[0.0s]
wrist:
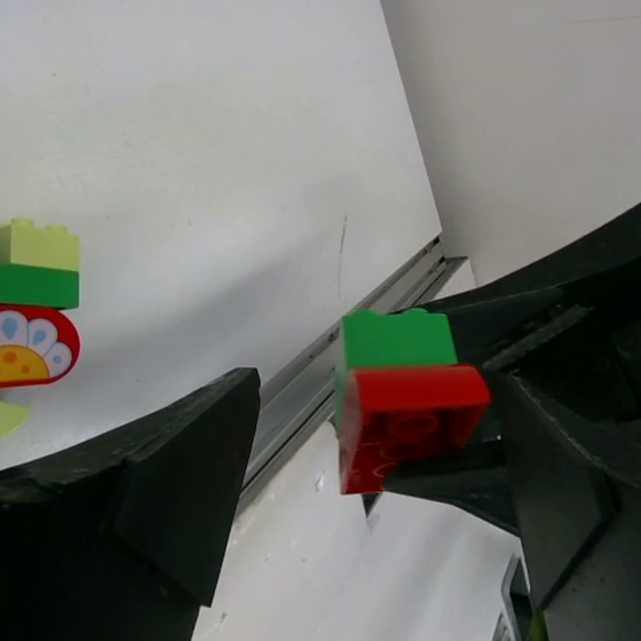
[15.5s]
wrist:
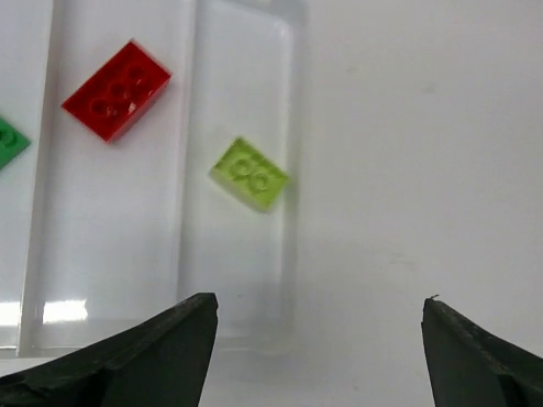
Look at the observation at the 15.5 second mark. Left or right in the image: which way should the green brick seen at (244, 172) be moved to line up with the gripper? right
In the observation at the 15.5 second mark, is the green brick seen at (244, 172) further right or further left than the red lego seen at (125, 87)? right
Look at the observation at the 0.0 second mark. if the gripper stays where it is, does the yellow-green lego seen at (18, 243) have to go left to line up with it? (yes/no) no
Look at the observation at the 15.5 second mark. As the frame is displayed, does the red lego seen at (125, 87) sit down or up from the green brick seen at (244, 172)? up
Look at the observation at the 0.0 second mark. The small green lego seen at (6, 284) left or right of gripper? left
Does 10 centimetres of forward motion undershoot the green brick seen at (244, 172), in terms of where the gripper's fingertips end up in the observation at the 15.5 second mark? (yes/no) yes
